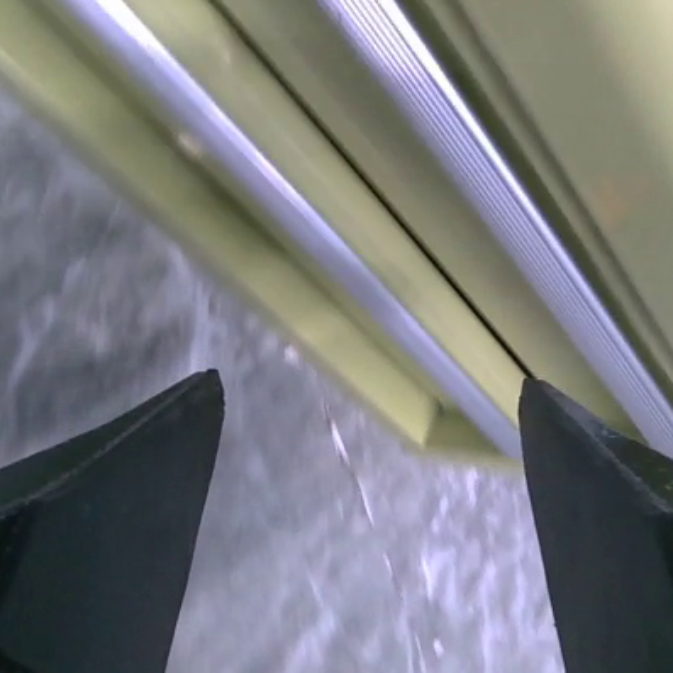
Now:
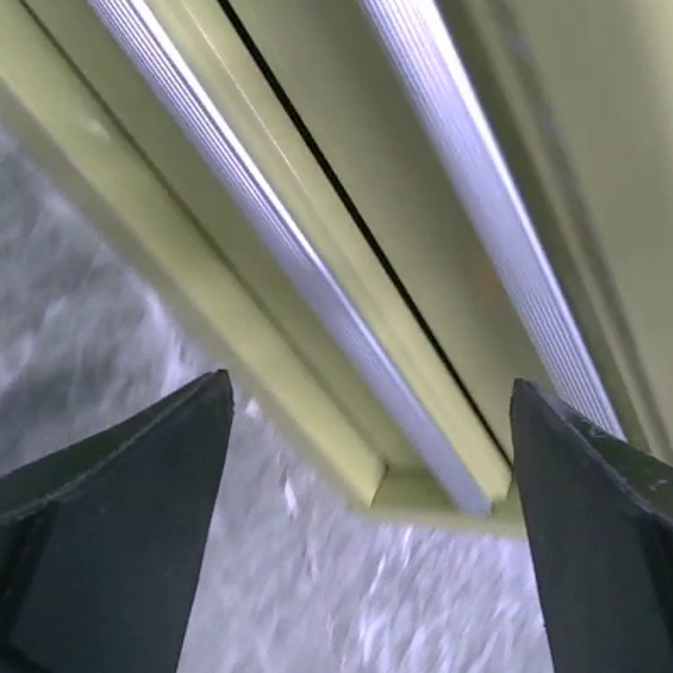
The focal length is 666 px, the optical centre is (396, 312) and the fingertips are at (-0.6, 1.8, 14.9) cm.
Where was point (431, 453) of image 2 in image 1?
[476, 414]
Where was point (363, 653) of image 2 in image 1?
[427, 587]
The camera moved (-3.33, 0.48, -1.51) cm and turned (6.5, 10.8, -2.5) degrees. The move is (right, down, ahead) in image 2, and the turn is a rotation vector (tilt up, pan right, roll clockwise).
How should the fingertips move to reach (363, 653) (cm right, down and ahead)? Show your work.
Match in image 1: (427, 587)
Lens distortion: small
With the camera's turn undone = (427, 587) rotated by (-6.5, -10.8, 2.5) degrees = (284, 682)
Shift in x = 284 − 363 = -79 px
Pixels from centre = 284 − 396 = -112 px
Depth = (focal length × move right − pixels from centre × move ahead) ÷ shift = (666 × (-3.33) − (-112) × (-1.51)) ÷ (-79) = (-2217.78 − 169.12) ÷ (-79) = -2386.9 ÷ (-79) = 30.2 cm
Right of the camera = (x − centre x) × depth ÷ focal length = (363 − 396) × 30.2 ÷ 666 = -1.5 cm
Down from the camera = (y − centre y) × depth ÷ focal length = (653 − 312) × 30.2 ÷ 666 = 15.5 cm
From the fingertips = (right, down, depth) − fingertips = (-1.5, 15.5, 30.2) − (-0.6, 1.8, 14.9) = (-0.9, 13.7, 15.3) cm
Between the fingers? no
